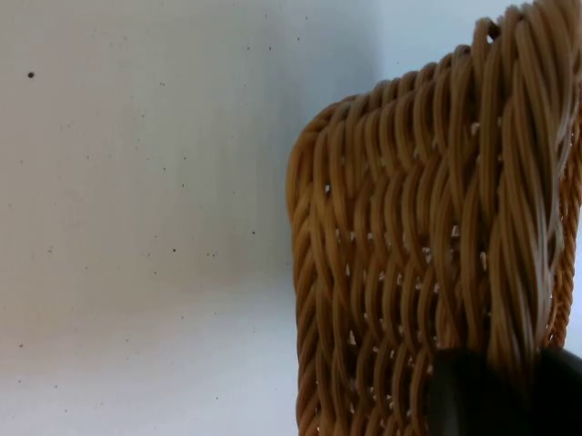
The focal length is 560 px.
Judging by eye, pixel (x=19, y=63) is 22.9 centimetres from the camera.
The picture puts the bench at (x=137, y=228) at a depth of 27.0 centimetres.
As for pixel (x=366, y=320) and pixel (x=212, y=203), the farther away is pixel (x=212, y=203).
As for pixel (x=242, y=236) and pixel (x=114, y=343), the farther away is pixel (x=242, y=236).
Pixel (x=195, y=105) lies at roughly 29.2 centimetres from the camera.
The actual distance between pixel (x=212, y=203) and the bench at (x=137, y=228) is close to 4.7 centimetres.
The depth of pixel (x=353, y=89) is 38.8 centimetres.
